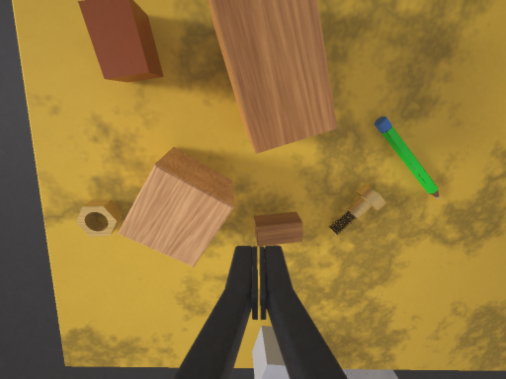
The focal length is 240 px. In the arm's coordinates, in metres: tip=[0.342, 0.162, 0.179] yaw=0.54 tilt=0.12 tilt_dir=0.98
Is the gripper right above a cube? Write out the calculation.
Cube: at (180, 207)
Spot straight below the gripper: (245, 187)
Offset right in the picture ≈ -0.042 m
Offset up in the picture ≈ 0.008 m, ignoring height (the point only appears below the landing spot because of the viewpoint)
Picture right, in the arm's axes = (cos(yaw), sin(yaw)) = (cos(0.54), sin(0.54)) = (0.858, 0.514)
Picture up, in the arm's axes = (-sin(yaw), cos(yaw)) = (-0.514, 0.858)
Move = offset right × picture right + offset up × picture up = -0.042 × (0.858, 0.514) + 0.008 × (-0.514, 0.858) = (-0.040, -0.015) m
Goal = tip + move = (0.342, 0.162) + (-0.040, -0.015) = (0.302, 0.147) m
Distance to move = √((-0.040)² + (-0.015)²) = 0.043 m
Lined up (within 0.02 m)? 0.043 ≥ 0.02, so no
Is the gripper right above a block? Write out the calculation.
Block: at (278, 228)
Spot straight below the gripper: (245, 187)
Offset right in the picture ≈ 0.025 m
Offset up in the picture ≈ -0.029 m
Picture right, in the arm's axes = (cos(yaw), sin(yaw)) = (cos(0.54), sin(0.54)) = (0.858, 0.514)
Picture up, in the arm's axes = (-sin(yaw), cos(yaw)) = (-0.514, 0.858)
Move = offset right × picture right + offset up × picture up = 0.025 × (0.858, 0.514) + (-0.029) × (-0.514, 0.858) = (0.036, -0.012) m
Goal = tip + move = (0.342, 0.162) + (0.036, -0.012) = (0.378, 0.150) m
Distance to move = √(0.036² + (-0.012)²) = 0.038 m
Lined up (within 0.02 m)? 0.038 ≥ 0.02, so no
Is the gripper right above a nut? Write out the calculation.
Nut: at (94, 222)
Spot straight below the gripper: (245, 187)
Offset right in the picture ≈ -0.122 m
Offset up in the picture ≈ -0.023 m
Picture right, in the arm's axes = (cos(yaw), sin(yaw)) = (cos(0.54), sin(0.54)) = (0.858, 0.514)
Picture up, in the arm's axes = (-sin(yaw), cos(yaw)) = (-0.514, 0.858)
Move = offset right × picture right + offset up × picture up = -0.122 × (0.858, 0.514) + (-0.023) × (-0.514, 0.858) = (-0.093, -0.082) m
Goal = tip + move = (0.342, 0.162) + (-0.093, -0.082) = (0.249, 0.080) m
Distance to move = √((-0.093)² + (-0.082)²) = 0.124 m
Lined up (within 0.02 m)? 0.124 ≥ 0.02, so no
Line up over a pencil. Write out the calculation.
Pencil: at (406, 155)
Spot straight below the gripper: (245, 187)
Offset right in the picture ≈ 0.131 m
Offset up in the picture ≈ 0.024 m
Picture right, in the arm's axes = (cos(yaw), sin(yaw)) = (cos(0.54), sin(0.54)) = (0.858, 0.514)
Picture up, in the arm's axes = (-sin(yaw), cos(yaw)) = (-0.514, 0.858)
Move = offset right × picture right + offset up × picture up = 0.131 × (0.858, 0.514) + 0.024 × (-0.514, 0.858) = (0.100, 0.088) m
Goal = tip + move = (0.342, 0.162) + (0.100, 0.088) = (0.442, 0.250) m
Distance to move = √(0.100² + 0.088²) = 0.133 m
Lined up before the move (within 0.02 m)? 0.133 ≥ 0.02, so no
